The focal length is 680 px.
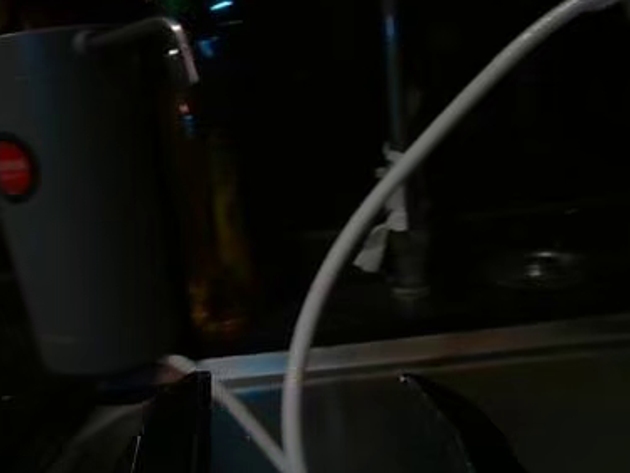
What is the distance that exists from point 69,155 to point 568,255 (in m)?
0.404

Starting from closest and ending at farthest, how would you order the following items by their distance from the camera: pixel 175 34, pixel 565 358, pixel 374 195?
pixel 175 34 < pixel 374 195 < pixel 565 358

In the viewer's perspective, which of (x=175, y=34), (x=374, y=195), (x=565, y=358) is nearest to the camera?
(x=175, y=34)

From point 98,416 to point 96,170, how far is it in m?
0.186

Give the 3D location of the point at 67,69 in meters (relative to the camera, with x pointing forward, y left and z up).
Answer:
(0.436, 0.162, 0.109)

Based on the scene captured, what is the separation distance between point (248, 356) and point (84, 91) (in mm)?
232

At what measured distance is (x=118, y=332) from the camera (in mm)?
484

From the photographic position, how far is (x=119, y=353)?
0.487m

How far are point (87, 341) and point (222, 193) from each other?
0.500ft

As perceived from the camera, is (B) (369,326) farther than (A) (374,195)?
Yes

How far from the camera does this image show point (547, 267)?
1.866 ft

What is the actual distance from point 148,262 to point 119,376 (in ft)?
0.305

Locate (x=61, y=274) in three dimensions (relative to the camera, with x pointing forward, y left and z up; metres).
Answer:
(0.465, 0.181, -0.026)

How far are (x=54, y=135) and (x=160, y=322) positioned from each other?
6.28 inches

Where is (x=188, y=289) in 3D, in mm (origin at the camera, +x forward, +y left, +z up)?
(538, 103, -42)

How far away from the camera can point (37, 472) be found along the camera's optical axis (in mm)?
402

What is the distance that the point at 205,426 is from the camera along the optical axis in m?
0.083

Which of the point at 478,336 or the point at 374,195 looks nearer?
the point at 374,195

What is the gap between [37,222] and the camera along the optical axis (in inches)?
17.87

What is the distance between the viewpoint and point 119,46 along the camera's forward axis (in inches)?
18.14

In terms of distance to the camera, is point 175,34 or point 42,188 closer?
point 175,34

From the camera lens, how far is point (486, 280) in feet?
1.872

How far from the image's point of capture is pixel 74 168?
17.64 inches
